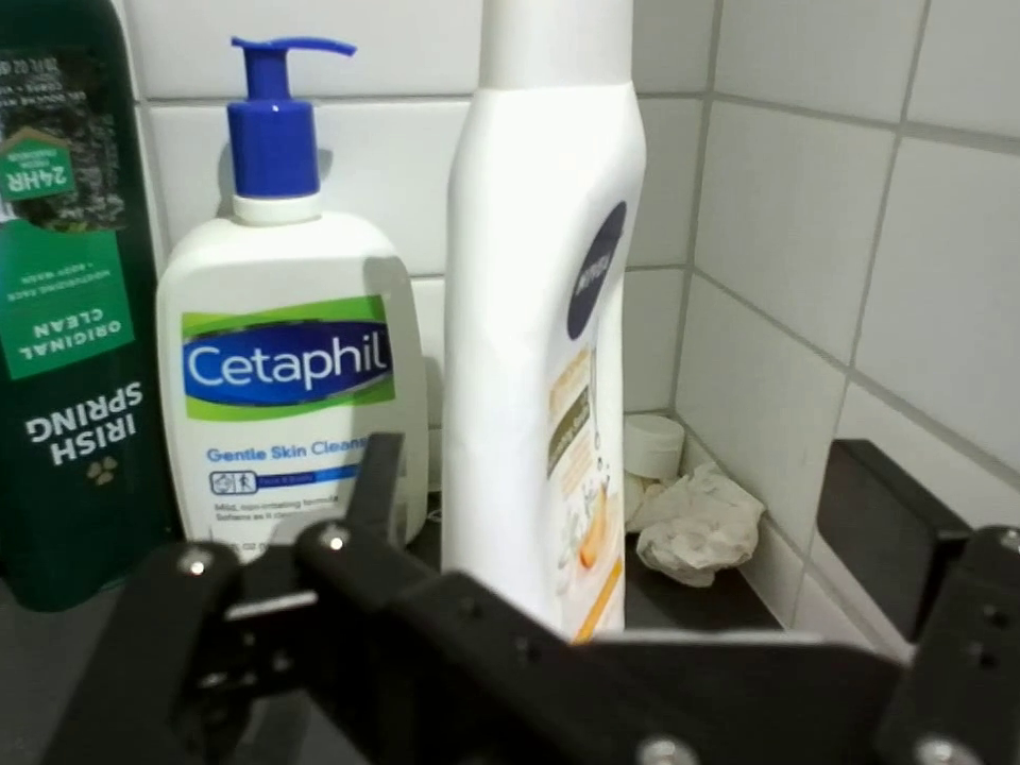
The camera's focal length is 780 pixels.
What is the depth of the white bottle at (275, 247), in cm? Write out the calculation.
Real size ~ 17.2 cm
Edges: (251, 44), (308, 510)
Size in pixels = sqrt((308 - 251)**2 + (510 - 44)**2) = 469 px
Depth = focal length * real size / size in pixels = 780 * 17.2 / 469 = 28.6 cm
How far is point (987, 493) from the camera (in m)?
0.198
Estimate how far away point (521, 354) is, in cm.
18.5
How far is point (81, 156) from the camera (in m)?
0.256
